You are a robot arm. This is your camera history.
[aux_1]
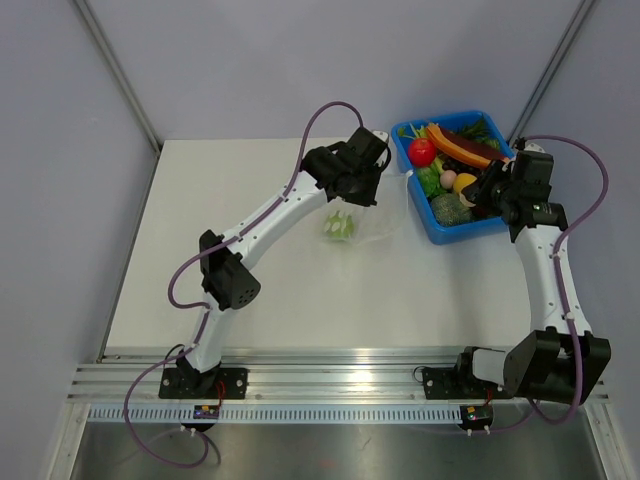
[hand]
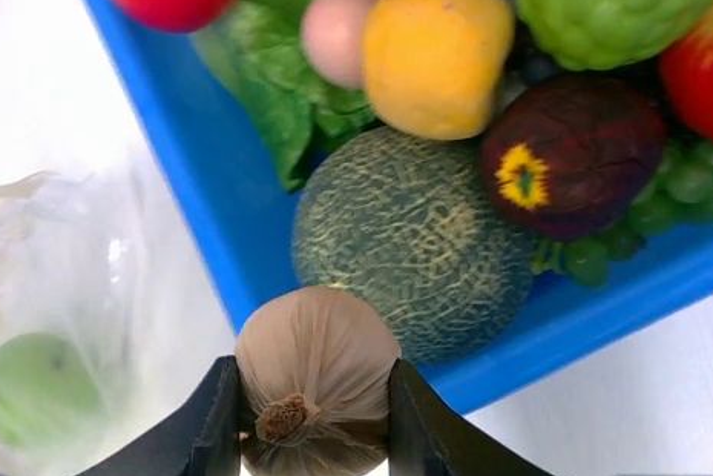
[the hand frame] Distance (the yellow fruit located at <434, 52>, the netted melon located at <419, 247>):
3 in
